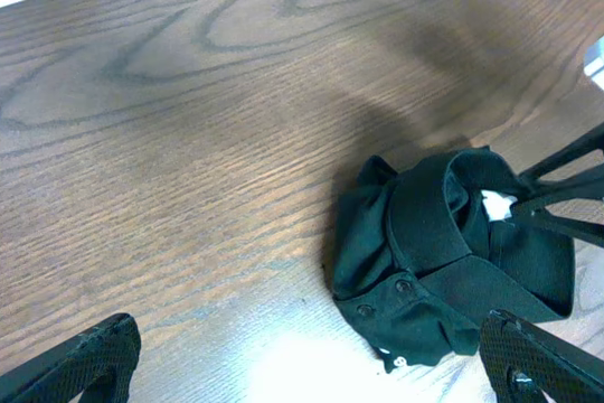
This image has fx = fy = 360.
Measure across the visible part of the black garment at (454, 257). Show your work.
Actual size: about 20.7 cm
Edges: (335, 267), (573, 248)
Size in pixels = sqrt((573 - 335)^2 + (267 - 248)^2) = 239 px
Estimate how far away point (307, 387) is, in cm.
33.9
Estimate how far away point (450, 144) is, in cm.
41.7
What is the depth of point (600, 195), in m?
0.224
